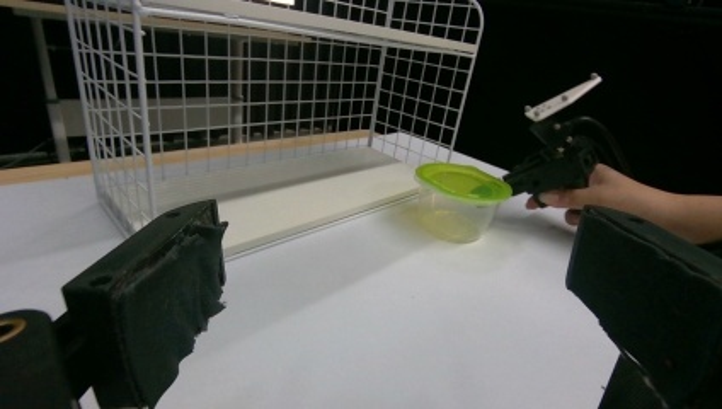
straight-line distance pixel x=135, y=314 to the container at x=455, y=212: 14.2 inches
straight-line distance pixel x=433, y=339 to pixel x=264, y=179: 10.9 inches
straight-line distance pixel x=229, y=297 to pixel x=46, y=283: 5.0 inches
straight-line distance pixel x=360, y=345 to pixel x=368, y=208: 8.1 inches
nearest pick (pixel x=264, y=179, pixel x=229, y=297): Pixel x=229, y=297
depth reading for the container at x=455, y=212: 15.5 inches
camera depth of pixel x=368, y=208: 17.4 inches
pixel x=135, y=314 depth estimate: 2.4 inches
